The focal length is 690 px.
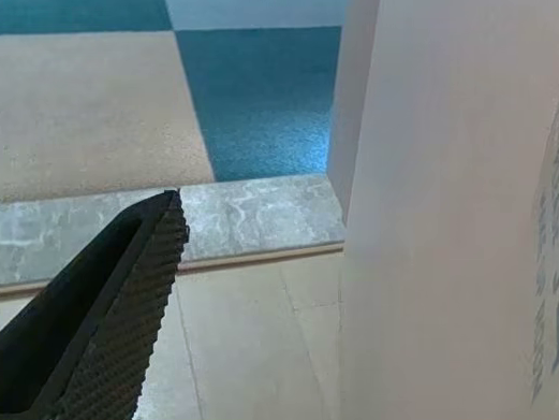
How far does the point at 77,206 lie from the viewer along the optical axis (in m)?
1.464

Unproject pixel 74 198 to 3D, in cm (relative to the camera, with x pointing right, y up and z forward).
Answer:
(-40.7, 2.0, 148.6)

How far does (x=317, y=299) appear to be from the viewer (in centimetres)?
131.6

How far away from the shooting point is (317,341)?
1.240m

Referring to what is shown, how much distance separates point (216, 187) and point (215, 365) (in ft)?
1.495

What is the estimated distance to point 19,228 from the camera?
1414 mm

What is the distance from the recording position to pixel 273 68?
1.935 meters

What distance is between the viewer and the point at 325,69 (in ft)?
6.371

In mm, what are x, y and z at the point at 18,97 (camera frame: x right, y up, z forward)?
(-604, 261, 1763)

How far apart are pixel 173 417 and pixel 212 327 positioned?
0.189 meters

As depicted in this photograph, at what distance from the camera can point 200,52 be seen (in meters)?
1.968

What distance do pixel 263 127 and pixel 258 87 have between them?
178mm

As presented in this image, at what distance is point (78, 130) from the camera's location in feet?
5.482

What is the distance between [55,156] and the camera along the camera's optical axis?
5.239ft

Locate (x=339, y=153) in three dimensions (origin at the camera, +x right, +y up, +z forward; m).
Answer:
(0.129, 0.116, 1.437)

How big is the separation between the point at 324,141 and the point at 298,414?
0.753 metres
